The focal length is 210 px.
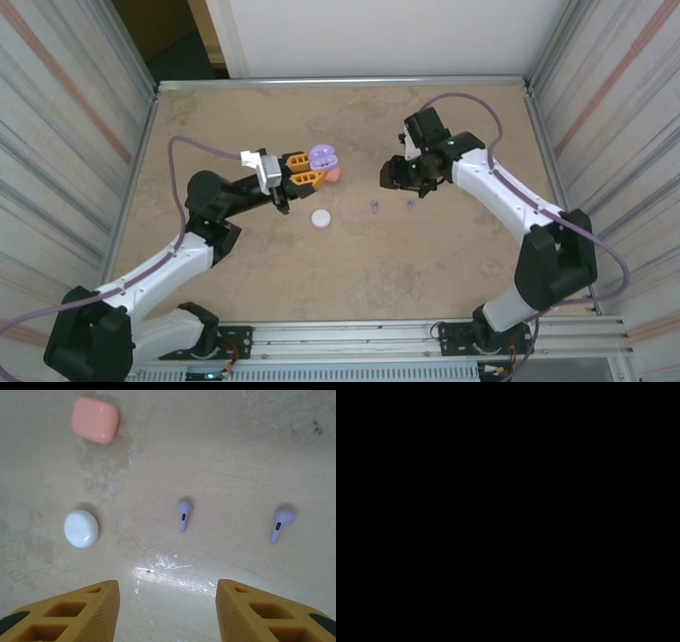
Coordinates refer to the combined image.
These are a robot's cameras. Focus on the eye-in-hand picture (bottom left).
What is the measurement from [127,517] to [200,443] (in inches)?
4.79

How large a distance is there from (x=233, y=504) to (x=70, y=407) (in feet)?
0.783

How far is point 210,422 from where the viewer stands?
0.202 meters

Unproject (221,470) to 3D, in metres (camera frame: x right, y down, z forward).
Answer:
(0.053, -0.045, 0.204)

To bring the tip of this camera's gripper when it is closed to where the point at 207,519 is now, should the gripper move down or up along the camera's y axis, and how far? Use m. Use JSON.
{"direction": "up", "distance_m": 0.031}

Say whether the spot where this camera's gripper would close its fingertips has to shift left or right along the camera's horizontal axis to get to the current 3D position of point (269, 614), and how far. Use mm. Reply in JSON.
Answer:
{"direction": "right", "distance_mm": 35}

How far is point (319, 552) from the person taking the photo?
18.2 centimetres

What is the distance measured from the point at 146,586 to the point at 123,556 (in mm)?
47

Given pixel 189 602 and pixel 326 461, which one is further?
pixel 189 602

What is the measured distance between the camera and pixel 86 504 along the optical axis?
275 mm

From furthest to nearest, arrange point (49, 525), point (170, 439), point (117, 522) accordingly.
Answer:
point (49, 525) → point (117, 522) → point (170, 439)

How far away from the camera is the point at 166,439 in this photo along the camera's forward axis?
0.221 meters

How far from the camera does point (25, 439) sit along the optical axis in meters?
0.303

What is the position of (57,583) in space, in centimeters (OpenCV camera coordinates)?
(-17.5, 10.8, 31.9)

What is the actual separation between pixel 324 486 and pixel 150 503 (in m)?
0.169

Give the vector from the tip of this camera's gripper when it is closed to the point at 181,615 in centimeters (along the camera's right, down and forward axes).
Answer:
(1.4, 8.4, 15.0)

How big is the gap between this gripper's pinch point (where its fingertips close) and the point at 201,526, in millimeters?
133

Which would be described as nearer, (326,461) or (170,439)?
(326,461)

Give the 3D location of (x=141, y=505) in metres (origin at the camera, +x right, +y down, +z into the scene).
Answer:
(-0.032, -0.012, 0.244)

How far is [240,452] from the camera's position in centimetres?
19.6

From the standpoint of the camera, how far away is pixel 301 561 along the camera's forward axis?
0.618 ft

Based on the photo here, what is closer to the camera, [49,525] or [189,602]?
[189,602]

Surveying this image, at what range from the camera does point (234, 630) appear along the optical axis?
0.231ft

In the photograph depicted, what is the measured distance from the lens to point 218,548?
0.216 m

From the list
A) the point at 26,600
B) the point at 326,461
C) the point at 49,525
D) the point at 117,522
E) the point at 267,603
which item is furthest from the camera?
the point at 26,600

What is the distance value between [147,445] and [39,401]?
0.181 metres

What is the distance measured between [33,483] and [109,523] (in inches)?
5.83
